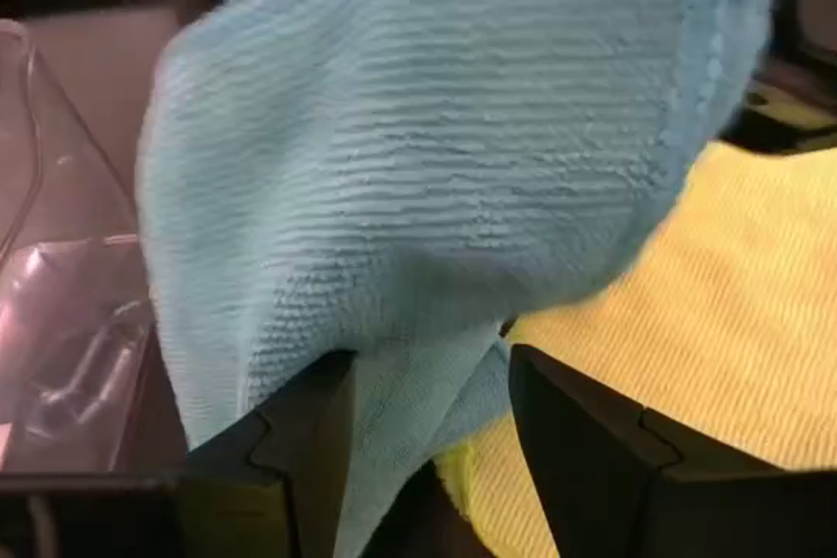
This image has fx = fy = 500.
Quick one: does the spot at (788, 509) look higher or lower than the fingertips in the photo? Lower.
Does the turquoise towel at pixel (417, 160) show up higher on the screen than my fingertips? Yes.
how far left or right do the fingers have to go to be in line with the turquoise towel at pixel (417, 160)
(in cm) left: 0.5
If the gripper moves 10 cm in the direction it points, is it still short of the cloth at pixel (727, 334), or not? No.
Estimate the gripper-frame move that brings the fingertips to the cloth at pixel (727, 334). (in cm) right: 11.1; down: 2.3; forward: 6.5
